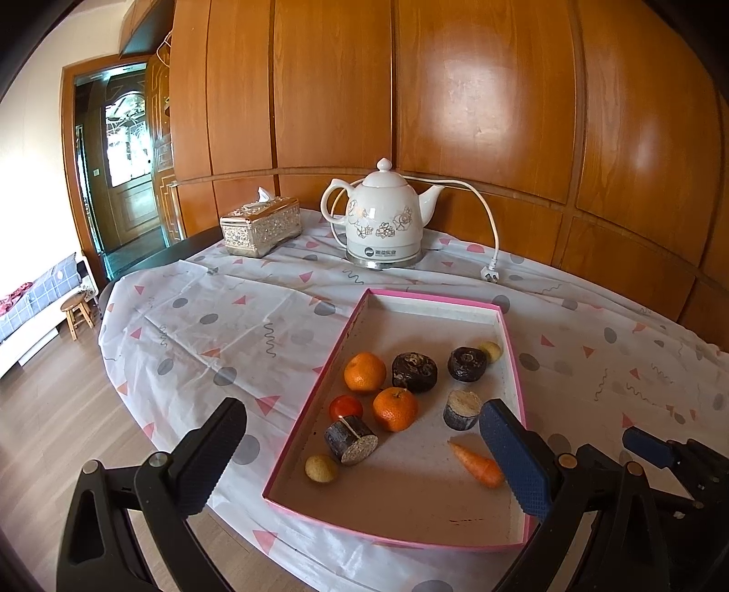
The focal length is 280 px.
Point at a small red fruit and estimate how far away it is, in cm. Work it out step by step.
Location: (346, 408)
Endpoints: (328, 408), (362, 405)
Apparent span = sqrt((362 - 328)^2 + (408 - 405)^2) = 34 px
Physical span: about 2.9 cm
Depth = focal length * physical span / apparent span = 280 * 2.9 / 34 = 23.9 cm
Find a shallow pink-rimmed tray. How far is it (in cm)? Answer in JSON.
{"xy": [433, 298], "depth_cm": 36.6}
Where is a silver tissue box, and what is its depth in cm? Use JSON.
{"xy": [261, 224], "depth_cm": 54.4}
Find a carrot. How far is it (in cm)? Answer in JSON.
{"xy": [476, 463], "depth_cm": 18.8}
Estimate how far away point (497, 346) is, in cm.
29.1
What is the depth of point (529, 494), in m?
0.061
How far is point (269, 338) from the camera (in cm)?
34.7
